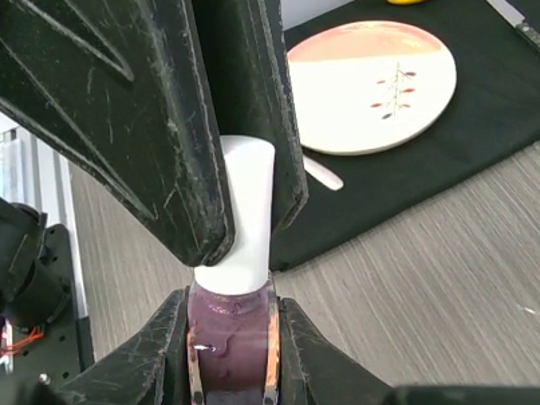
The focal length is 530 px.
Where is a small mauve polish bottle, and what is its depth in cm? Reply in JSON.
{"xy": [233, 318], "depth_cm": 11.3}
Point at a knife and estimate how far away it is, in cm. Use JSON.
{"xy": [512, 16], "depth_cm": 58.7}
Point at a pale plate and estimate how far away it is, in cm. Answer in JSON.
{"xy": [373, 83], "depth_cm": 58.5}
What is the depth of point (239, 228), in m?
0.105
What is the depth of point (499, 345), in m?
0.414
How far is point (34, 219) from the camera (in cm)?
47.9
